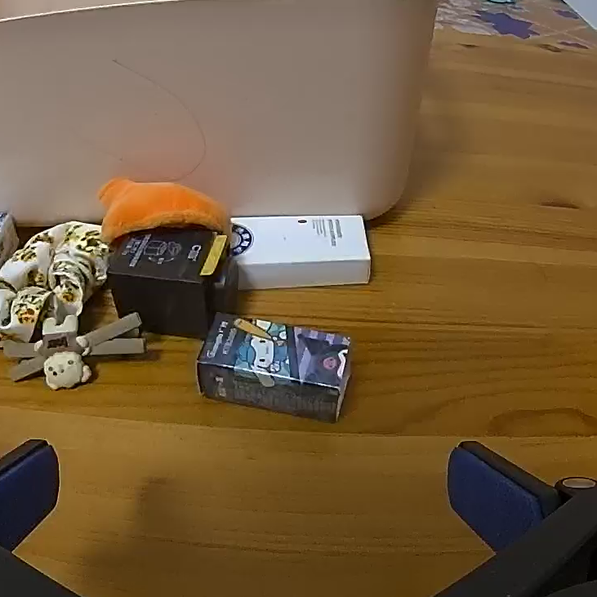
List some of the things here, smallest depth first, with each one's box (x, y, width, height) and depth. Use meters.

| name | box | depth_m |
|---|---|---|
| black box | [197, 314, 153, 108] | 0.192 |
| black box | [108, 227, 129, 111] | 0.212 |
| bear hair clip | [3, 313, 143, 77] | 0.212 |
| orange plush item | [99, 178, 130, 65] | 0.224 |
| white box | [230, 215, 141, 73] | 0.244 |

